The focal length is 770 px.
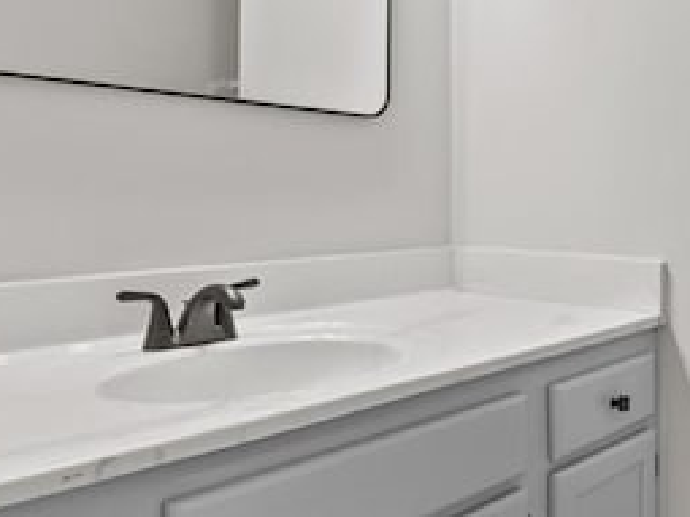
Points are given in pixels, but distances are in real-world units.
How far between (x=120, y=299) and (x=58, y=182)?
216mm

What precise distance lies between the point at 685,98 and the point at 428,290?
737 mm

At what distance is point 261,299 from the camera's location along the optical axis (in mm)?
1551

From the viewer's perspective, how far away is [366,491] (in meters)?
0.99

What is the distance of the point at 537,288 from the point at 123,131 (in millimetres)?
860

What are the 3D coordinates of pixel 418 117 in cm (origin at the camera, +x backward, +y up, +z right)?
(-181, 33, 18)

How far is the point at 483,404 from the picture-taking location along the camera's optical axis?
3.70ft

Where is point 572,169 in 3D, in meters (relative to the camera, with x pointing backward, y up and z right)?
(-1.58, 0.19, 0.49)

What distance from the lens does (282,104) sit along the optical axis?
62.5 inches

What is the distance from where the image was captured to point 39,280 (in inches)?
52.1

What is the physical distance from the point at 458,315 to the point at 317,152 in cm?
46

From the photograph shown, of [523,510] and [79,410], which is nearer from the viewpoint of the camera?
[79,410]

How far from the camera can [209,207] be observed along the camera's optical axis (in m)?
1.50

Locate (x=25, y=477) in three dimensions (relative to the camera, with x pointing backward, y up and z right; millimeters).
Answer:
(-741, -180, -253)

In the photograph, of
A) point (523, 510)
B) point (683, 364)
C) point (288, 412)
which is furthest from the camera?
point (683, 364)

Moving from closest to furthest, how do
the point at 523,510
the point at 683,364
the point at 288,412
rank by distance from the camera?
the point at 288,412 → the point at 523,510 → the point at 683,364

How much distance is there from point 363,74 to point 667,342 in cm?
86

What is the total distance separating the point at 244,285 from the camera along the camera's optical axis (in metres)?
1.37

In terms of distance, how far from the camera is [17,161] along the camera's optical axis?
1309mm

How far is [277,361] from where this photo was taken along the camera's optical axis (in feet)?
4.49

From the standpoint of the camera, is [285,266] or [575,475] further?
[285,266]

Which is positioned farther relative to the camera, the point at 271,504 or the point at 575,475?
the point at 575,475

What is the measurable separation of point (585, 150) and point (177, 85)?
79cm
